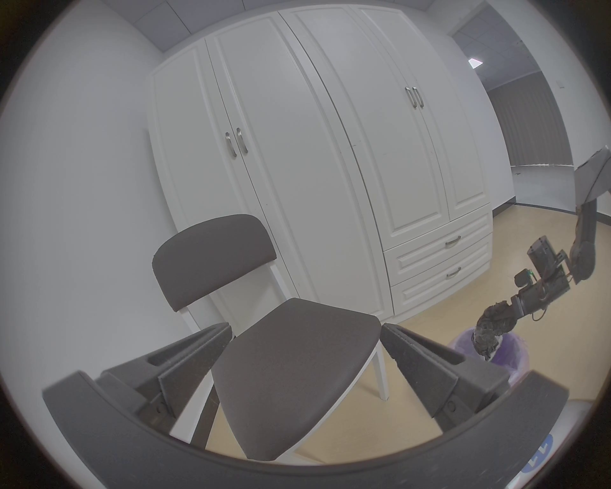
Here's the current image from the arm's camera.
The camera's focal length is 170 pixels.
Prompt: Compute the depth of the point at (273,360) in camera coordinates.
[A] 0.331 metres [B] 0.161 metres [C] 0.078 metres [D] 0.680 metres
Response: A

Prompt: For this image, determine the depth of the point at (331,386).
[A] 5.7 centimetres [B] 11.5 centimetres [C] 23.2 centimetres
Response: C

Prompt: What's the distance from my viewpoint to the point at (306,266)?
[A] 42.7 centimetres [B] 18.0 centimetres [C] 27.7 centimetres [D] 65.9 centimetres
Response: D

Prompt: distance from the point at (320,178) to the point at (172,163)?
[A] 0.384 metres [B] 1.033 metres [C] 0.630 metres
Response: C

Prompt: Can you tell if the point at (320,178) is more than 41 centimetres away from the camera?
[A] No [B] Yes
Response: B

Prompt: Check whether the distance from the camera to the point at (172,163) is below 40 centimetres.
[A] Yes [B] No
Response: B

